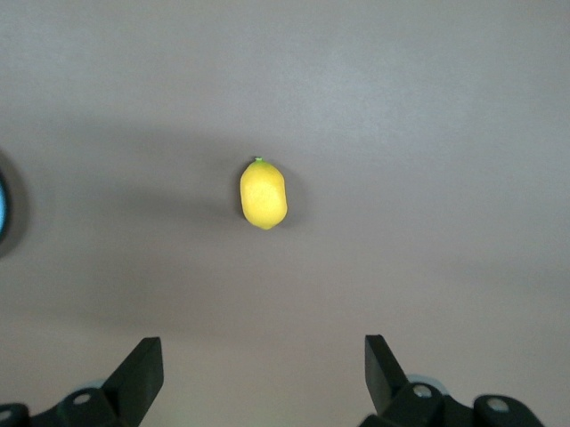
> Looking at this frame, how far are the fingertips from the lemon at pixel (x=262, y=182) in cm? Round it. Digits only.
27
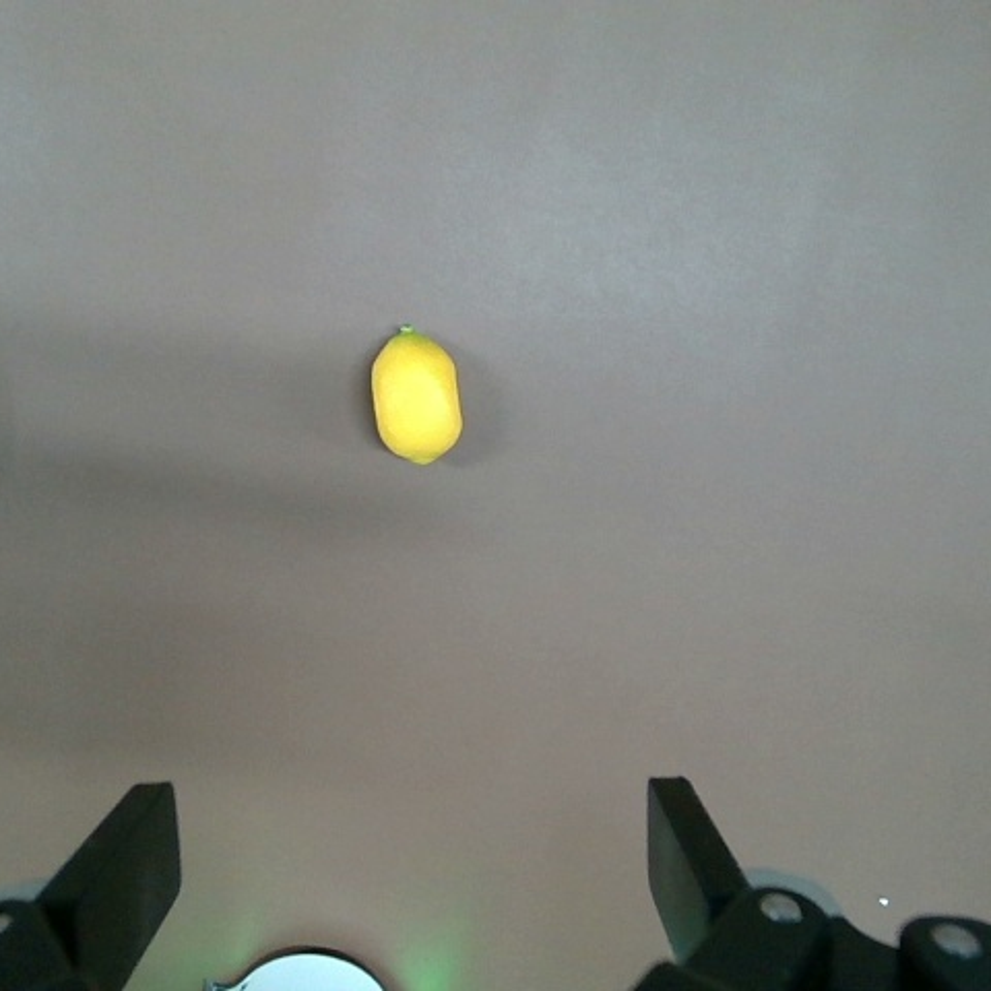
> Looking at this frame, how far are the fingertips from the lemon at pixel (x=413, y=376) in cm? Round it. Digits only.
38
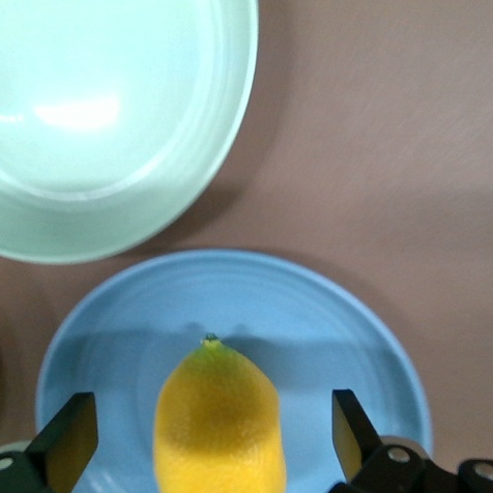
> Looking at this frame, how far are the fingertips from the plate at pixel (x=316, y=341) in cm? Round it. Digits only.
6
